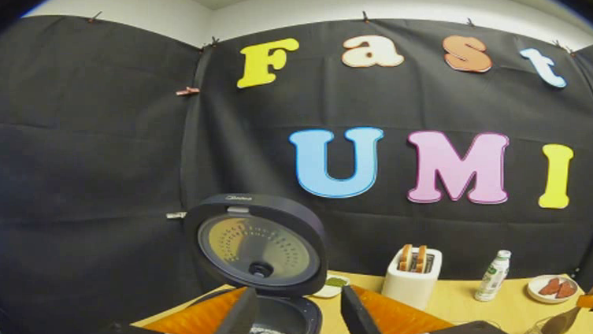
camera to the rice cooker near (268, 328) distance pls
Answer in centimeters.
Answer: 42.6
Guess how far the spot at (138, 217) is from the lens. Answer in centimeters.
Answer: 93.1
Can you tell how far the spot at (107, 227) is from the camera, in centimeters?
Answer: 79.1
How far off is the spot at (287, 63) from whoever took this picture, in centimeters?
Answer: 97.0
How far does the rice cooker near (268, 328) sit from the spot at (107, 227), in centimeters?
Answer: 81.7
